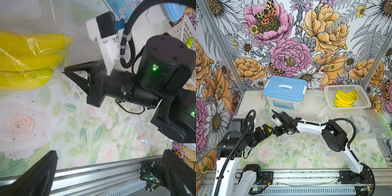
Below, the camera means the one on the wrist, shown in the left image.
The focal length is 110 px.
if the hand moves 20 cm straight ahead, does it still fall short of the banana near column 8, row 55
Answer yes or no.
No.

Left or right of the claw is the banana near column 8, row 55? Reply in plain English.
The banana near column 8, row 55? left.

